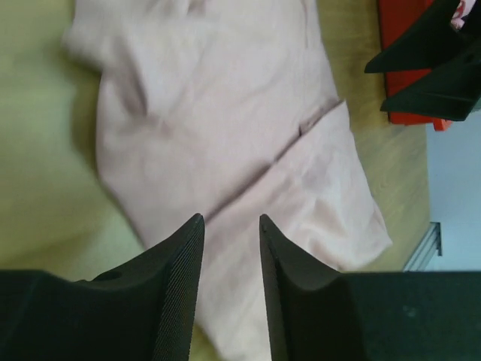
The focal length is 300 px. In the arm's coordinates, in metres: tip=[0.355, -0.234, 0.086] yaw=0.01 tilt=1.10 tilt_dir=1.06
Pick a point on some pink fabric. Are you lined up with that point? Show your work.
Pink fabric: at (222, 119)
Spot straight below the gripper: (162, 212)
Gap right in the image ≈ 0.051 m
Gap up in the image ≈ 0.069 m
Image right, in the arm's axes = (cos(yaw), sin(yaw)) = (cos(0.01), sin(0.01)) = (1.000, 0.010)
Image up, in the arm's axes = (-sin(yaw), cos(yaw)) = (-0.010, 1.000)
Move = gap right × image right + gap up × image up = 0.051 × (1.000, 0.010) + 0.069 × (-0.010, 1.000) = (0.050, 0.070) m
Target = tip + move = (0.355, -0.234) + (0.050, 0.070) = (0.405, -0.164) m
Length of the move = √(0.050² + 0.070²) = 0.086 m
Lined up (within 0.02 m)? 0.086 ≥ 0.02, so no
